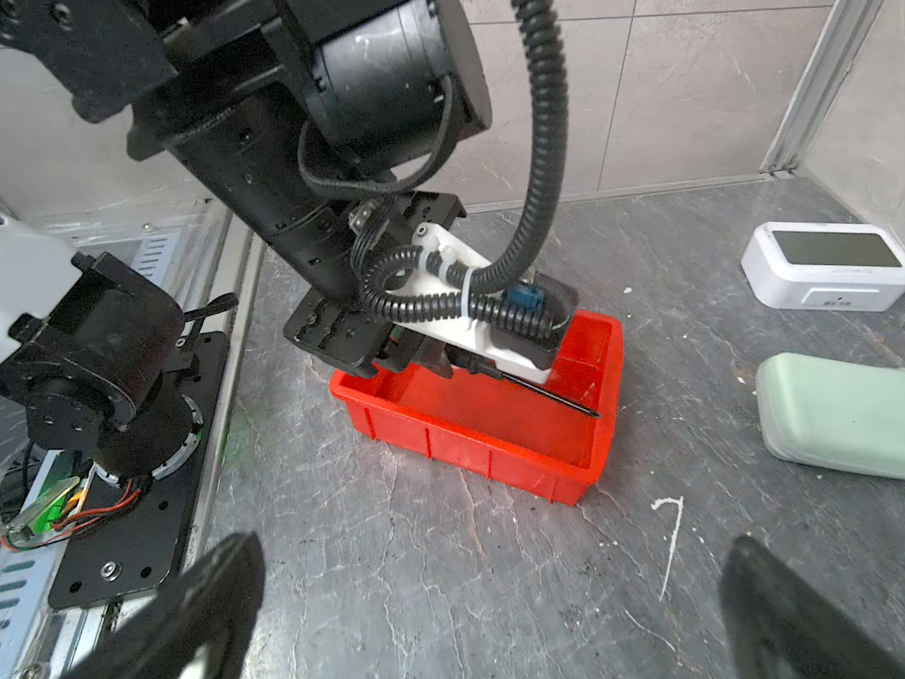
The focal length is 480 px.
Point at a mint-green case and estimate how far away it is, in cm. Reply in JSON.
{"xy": [894, 423], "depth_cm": 34.5}
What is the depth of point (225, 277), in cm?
49.7
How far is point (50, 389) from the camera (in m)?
0.254
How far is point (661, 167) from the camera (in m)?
0.692
